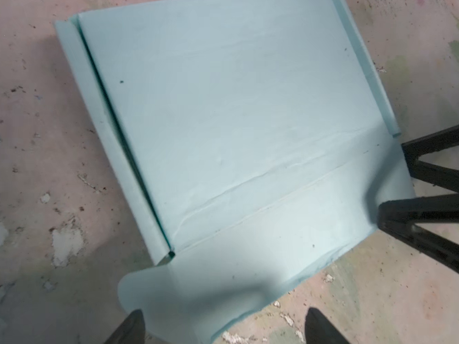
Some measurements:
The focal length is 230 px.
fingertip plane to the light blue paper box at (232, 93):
0.060 m
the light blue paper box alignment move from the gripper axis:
Right 0.006 m; up 0.075 m
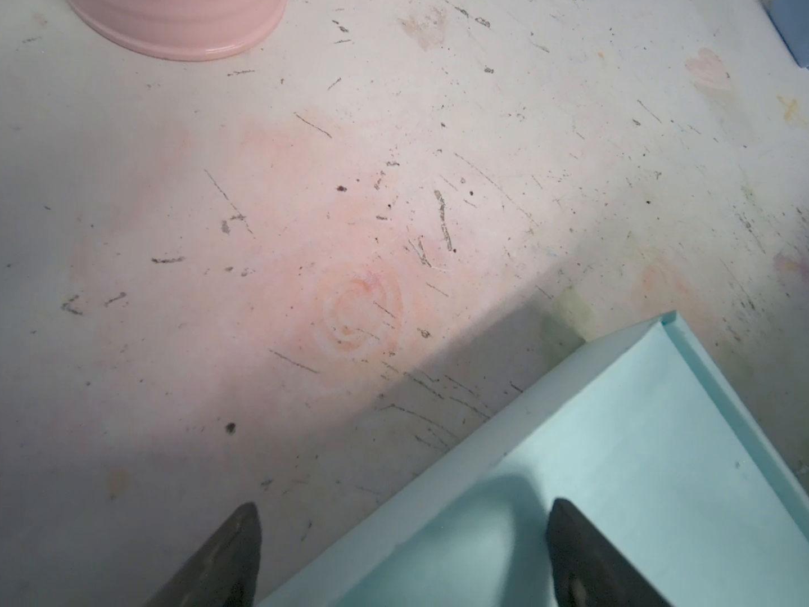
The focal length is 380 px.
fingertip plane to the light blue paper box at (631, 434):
0.021 m
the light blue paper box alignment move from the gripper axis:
Right 0.069 m; up 0.005 m
